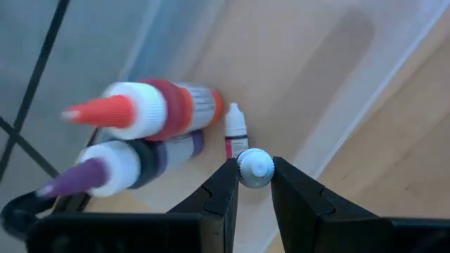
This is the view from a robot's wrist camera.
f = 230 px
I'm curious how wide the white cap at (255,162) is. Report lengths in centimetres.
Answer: ~1.4 centimetres
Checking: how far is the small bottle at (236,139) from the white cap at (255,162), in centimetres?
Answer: ~8.0 centimetres
